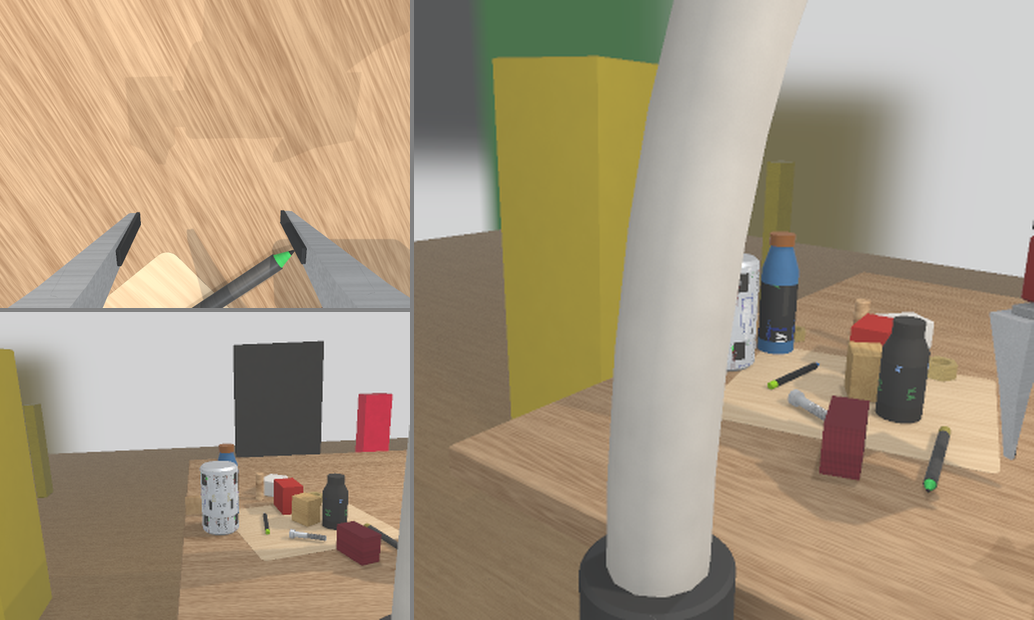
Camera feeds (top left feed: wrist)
Question: For the hand to aim right at the pen at (x=246, y=281), up or down according to its camera?
1: up 2: down
Answer: 2

Question: sideways move needed to align with the pen at (x=246, y=281)?
1: right: 24 mm 2: left: 24 mm
Answer: 1

Question: Range to the pen at (x=246, y=281)?
1: 106 mm 2: 63 mm 3: 180 mm
Answer: 3

